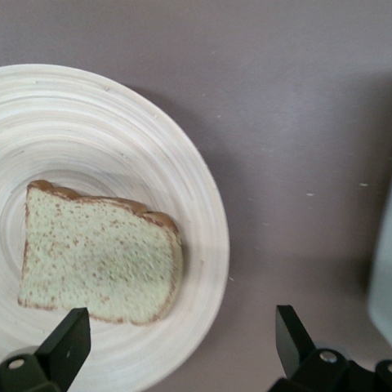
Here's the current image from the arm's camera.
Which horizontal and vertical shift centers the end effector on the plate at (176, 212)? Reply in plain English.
To line the gripper up with the plate at (176, 212), it should move 1.1cm to the left and 3.4cm up.
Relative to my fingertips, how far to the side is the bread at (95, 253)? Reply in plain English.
Taken left-right from the claw, the bread at (95, 253) is located 8.2cm to the left.
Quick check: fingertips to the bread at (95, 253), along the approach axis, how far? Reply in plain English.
In the pointing direction, the distance still to close between the jaws and the bread at (95, 253) is 11.4cm.
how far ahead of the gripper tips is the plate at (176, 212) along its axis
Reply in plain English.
Ignoring sideways offset, the plate at (176, 212) is ahead of the fingertips along the tool axis by 11.4cm.
